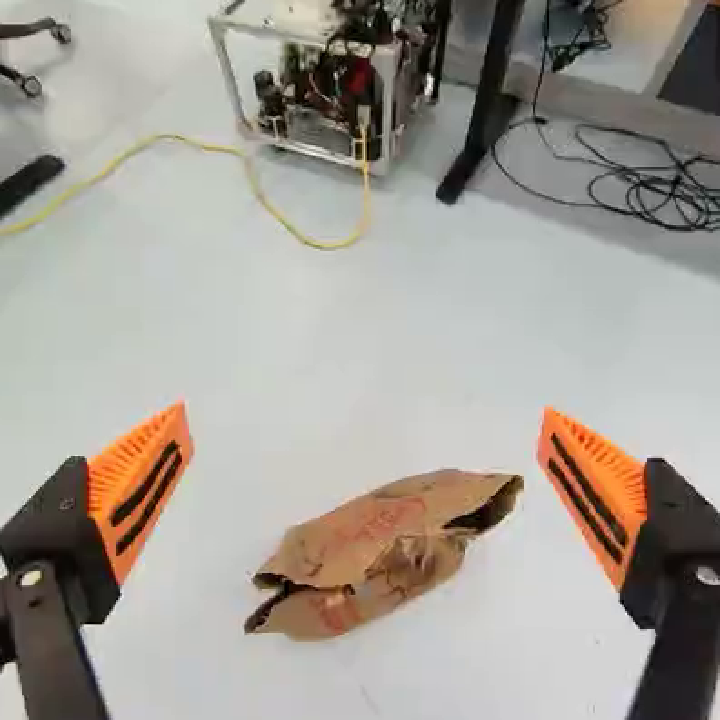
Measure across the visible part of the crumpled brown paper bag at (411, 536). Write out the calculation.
Real size ≈ 33.9 cm
Endpoints: (277, 599), (523, 484)
Size in the image = sqrt((523 - 277)^2 + (599 - 484)^2) = 272 px
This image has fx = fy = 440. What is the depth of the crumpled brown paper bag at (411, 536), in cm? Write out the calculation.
Depth = focal length * real size / size in the image = 440 * 33.9 / 272 = 54.8 cm
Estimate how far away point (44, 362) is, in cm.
100.3
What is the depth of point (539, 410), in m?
0.946
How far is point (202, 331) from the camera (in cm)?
104.5
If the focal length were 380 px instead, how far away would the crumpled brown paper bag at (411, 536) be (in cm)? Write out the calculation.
Depth = focal length * real size / size in the image = 380 * 33.9 / 272 = 47.4 cm
